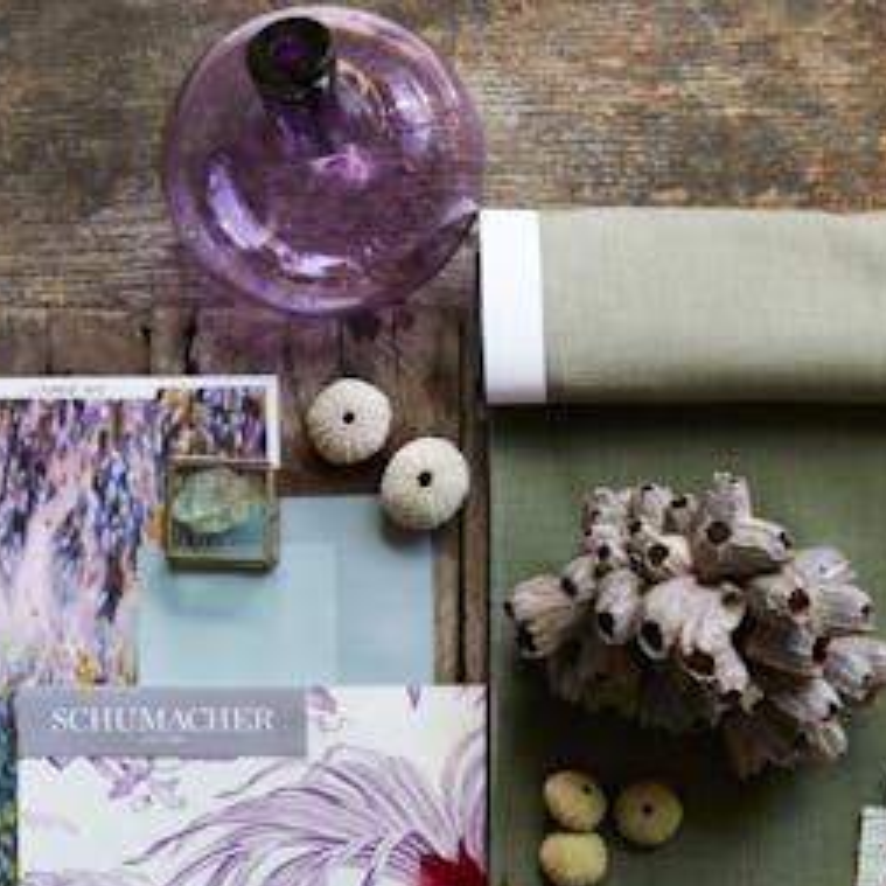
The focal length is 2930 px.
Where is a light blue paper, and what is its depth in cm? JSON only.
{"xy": [299, 607], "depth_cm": 134.9}
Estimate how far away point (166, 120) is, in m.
1.344
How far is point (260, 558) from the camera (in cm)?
134.2
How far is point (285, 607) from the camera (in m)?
1.349
